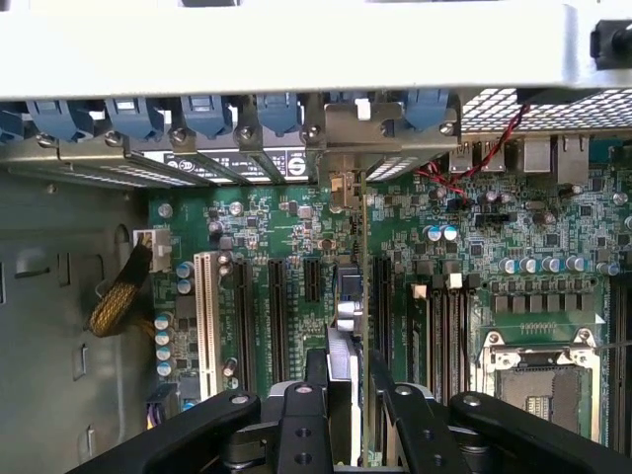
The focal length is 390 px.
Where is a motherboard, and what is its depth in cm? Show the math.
Location: (486, 281)
Endpoints: (154, 295), (610, 295)
Apparent span = 610 - 154 = 456 px
Real span ~ 27.5 cm
Distance from the camera = focal length * real span / apparent span = 390 * 27.5 / 456 = 23.5 cm
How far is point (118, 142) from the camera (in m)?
0.117
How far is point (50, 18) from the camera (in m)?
0.074
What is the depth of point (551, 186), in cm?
22.8
